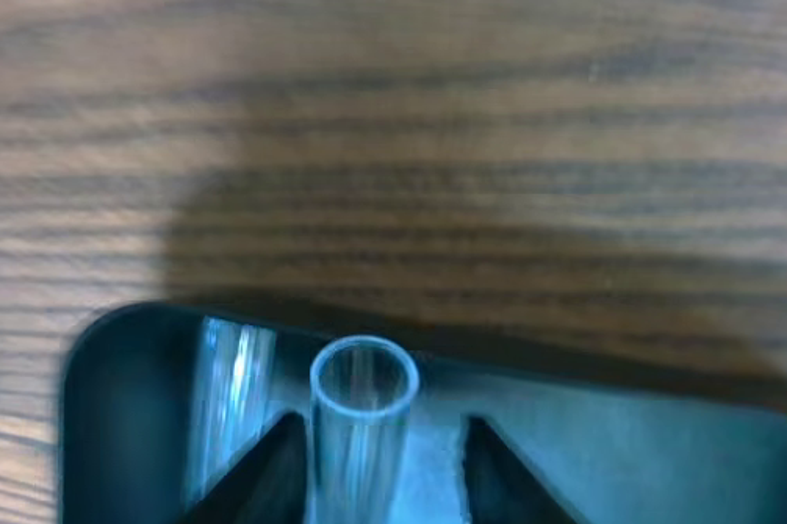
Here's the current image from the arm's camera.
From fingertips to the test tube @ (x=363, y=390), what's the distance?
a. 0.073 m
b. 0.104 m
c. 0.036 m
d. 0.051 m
c
